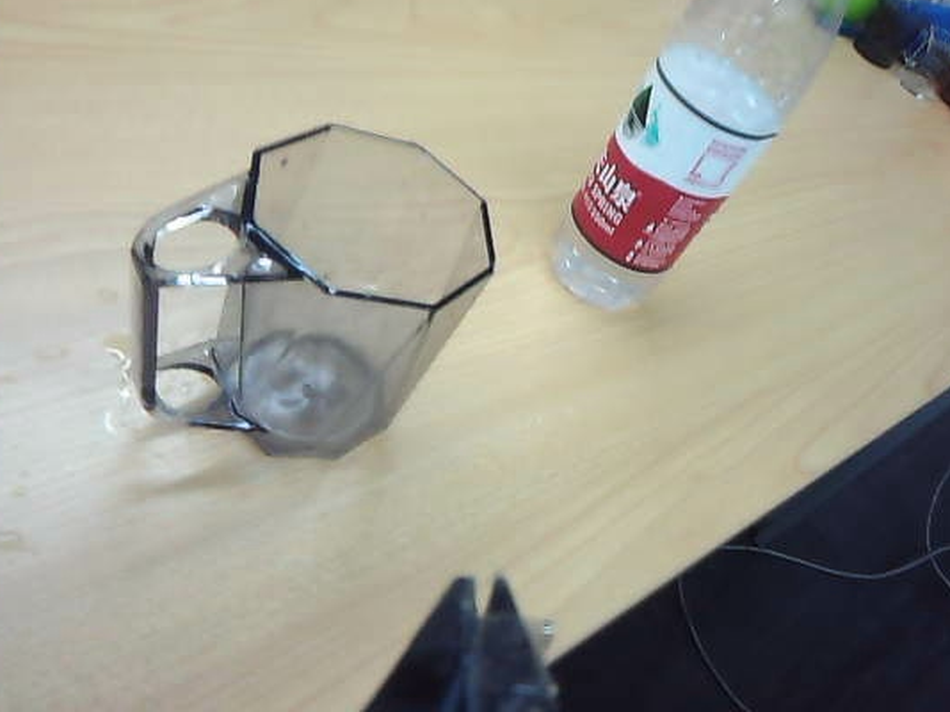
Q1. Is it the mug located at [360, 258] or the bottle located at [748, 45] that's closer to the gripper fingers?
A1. mug

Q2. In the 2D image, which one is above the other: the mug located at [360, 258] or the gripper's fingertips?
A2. the mug located at [360, 258]

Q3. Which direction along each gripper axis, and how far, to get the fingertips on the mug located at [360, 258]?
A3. left: 67 mm, down: 58 mm, forward: 203 mm

